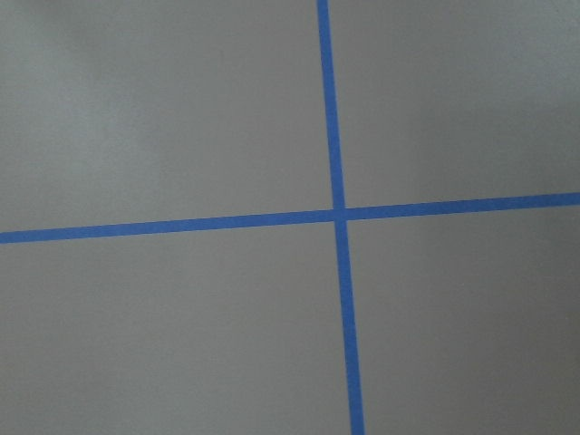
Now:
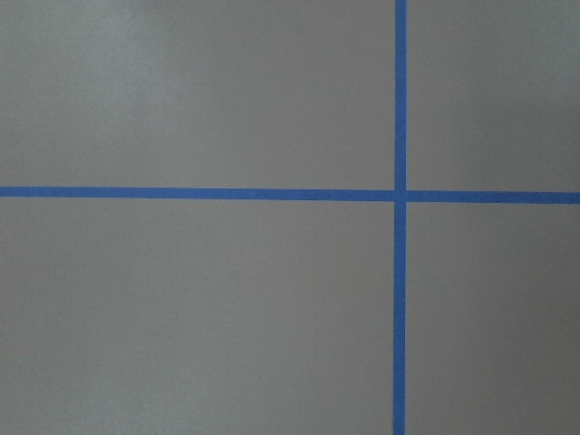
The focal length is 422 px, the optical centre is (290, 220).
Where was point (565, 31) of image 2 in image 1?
[489, 39]
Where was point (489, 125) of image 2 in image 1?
[424, 135]
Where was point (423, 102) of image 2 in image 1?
[355, 119]
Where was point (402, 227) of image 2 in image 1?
[345, 248]
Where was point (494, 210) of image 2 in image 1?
[438, 222]
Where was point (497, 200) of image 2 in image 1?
[441, 211]
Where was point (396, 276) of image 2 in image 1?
[343, 301]
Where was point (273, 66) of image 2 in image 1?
[201, 95]
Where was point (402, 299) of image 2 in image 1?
[351, 325]
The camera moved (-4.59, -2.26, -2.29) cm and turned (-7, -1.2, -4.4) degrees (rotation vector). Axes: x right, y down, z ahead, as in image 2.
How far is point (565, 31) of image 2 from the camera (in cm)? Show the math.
In image 1: (489, 39)
Lens distortion: small
Without the rotation = (489, 39) rotated by (7, 1.2, 4.4) degrees = (529, -10)
Disparity in y = -10 − 31 = -41 px
Pixels from centre = -10 − 220 = -230 px
Depth = (focal length × move down − pixels from centre × move ahead) ÷ disparity = (422 × (-2.26) − (-230) × (-2.29)) ÷ (-41) = (-953.72 − 526.7) ÷ (-41) = -1480.42 ÷ (-41) = 36.1 cm
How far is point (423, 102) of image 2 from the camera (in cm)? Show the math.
In image 1: (355, 119)
Lens distortion: small
Without the rotation = (355, 119) rotated by (7, 1.2, 4.4) degrees = (377, 68)
Disparity in x = 377 − 423 = -46 px
Pixels from centre = 377 − 290 = 87 px
Depth = (focal length × move right − pixels from centre × move ahead) ÷ disparity = (422 × (-4.59) − 87 × (-2.29)) ÷ (-46) = (-1936.98 − (-199.23)) ÷ (-46) = -1737.75 ÷ (-46) = 37.8 cm
